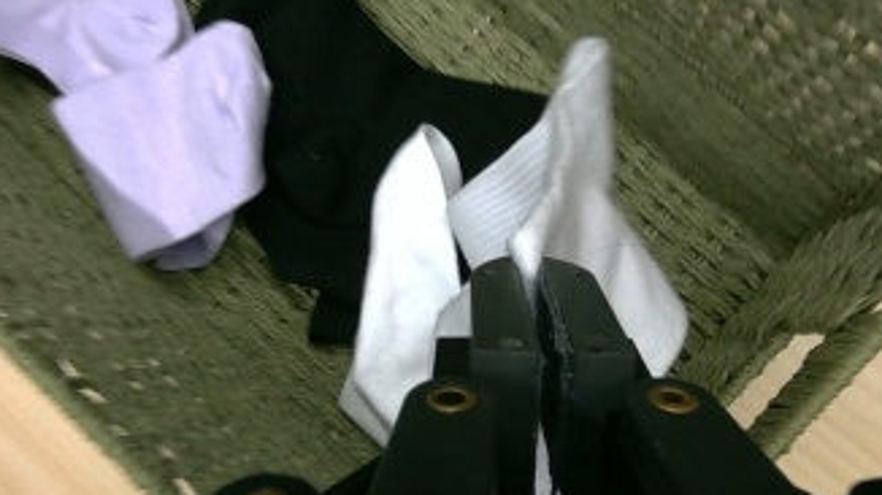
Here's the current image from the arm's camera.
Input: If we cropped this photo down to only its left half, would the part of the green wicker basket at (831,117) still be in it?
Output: no
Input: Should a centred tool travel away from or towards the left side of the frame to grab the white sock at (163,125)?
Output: towards
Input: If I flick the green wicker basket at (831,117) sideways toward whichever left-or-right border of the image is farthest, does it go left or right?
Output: left
